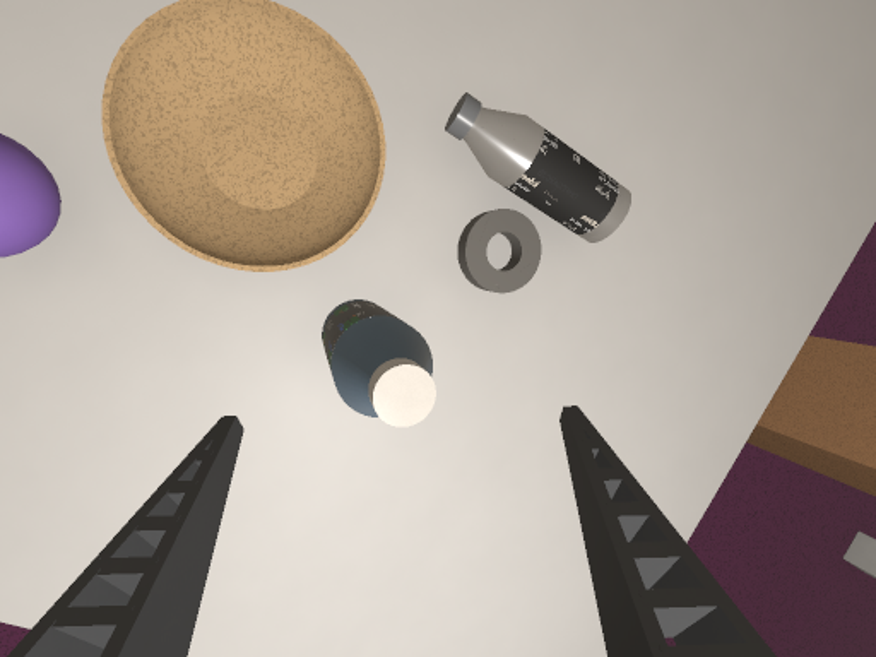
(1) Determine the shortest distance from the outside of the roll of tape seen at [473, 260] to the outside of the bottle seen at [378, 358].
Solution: 7.3cm.
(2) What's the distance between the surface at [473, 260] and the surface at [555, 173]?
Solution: 8.9cm.
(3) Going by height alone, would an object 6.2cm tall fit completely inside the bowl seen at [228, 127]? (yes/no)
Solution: No.
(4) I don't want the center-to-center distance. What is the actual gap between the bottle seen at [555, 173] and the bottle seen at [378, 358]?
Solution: 13.2cm.
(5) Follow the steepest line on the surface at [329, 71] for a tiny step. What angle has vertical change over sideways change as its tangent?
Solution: 48 degrees.
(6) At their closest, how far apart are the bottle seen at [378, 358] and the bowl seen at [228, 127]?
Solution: 3.9cm.
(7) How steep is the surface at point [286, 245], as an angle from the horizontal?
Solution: 43 degrees.
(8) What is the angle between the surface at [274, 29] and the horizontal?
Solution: 51 degrees.
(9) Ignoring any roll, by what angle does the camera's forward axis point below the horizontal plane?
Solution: 70 degrees.
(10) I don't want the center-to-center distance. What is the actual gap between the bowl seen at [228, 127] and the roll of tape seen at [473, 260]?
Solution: 8.3cm.
